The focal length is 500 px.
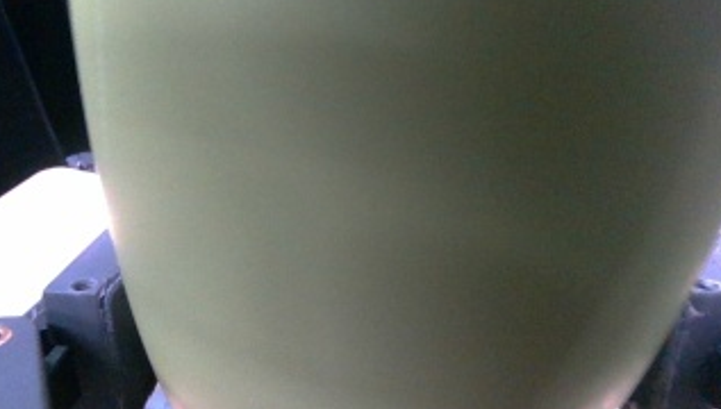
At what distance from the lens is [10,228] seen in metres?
0.485

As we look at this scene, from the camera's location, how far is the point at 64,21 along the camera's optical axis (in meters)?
1.227

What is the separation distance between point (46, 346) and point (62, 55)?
145.3 centimetres

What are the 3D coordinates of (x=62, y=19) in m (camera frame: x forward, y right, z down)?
(1.216, -0.776, -0.483)

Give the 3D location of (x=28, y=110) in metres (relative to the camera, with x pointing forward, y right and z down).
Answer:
(1.195, -0.850, -0.242)

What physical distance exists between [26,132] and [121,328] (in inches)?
55.86

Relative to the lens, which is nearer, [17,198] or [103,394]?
[103,394]

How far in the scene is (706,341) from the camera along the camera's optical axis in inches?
2.94

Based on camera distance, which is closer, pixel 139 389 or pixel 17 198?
pixel 139 389

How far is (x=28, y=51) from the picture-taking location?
45.39 inches

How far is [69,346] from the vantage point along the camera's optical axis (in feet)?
0.230

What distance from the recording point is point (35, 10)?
114.0 cm

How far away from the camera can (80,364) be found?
7.2 centimetres

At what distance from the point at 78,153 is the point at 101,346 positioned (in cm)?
167.9

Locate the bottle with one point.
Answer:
(424, 182)

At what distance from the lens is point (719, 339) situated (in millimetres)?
75
